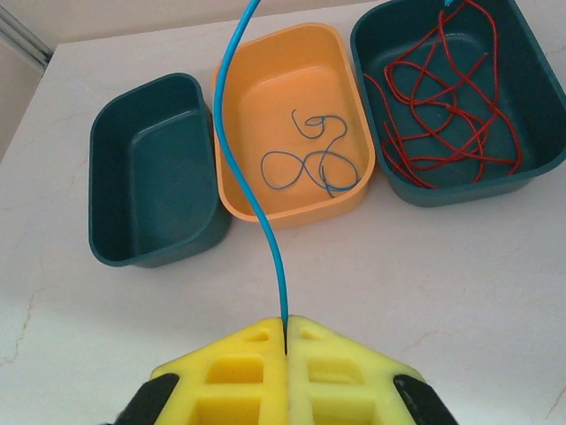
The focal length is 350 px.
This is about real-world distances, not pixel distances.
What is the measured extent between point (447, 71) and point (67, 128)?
1.909 feet

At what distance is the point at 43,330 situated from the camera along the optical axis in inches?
17.48

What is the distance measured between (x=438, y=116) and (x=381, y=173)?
0.305ft

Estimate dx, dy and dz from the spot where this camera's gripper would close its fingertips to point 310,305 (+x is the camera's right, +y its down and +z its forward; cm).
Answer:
(2.9, 6.3, 26.6)

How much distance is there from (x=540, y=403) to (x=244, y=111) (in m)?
0.436

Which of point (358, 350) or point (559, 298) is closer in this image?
point (358, 350)

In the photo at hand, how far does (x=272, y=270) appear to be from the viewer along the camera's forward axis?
0.386 meters

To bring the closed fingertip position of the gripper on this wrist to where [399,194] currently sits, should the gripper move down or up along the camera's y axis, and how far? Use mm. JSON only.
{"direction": "up", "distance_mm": 52}

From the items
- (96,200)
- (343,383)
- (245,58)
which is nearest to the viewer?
(343,383)

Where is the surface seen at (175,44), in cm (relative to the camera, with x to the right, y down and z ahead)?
(-17.7, -28.0, 57.7)

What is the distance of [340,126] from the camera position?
0.422 metres

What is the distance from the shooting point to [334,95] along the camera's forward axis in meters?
0.440

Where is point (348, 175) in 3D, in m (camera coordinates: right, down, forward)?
(0.076, -0.042, 0.396)

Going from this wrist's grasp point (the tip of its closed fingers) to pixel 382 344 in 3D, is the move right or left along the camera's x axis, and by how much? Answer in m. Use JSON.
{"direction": "right", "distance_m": 0.094}

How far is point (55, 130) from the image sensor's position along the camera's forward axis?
587 millimetres

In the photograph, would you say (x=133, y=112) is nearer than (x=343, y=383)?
No

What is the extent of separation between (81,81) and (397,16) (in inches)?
21.12

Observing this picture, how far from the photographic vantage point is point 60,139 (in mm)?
574

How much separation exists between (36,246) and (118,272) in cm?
16.1

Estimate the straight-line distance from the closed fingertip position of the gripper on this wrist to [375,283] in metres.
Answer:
0.275

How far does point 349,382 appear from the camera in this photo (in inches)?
2.77

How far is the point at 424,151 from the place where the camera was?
0.382 metres

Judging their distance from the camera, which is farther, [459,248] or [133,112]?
[133,112]

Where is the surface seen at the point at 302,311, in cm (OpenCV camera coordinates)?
(2.1, 10.2, 36.0)

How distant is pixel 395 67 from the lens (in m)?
0.431

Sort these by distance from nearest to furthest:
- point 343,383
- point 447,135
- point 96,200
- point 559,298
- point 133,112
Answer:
1. point 343,383
2. point 559,298
3. point 447,135
4. point 96,200
5. point 133,112

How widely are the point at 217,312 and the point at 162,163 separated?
0.742ft
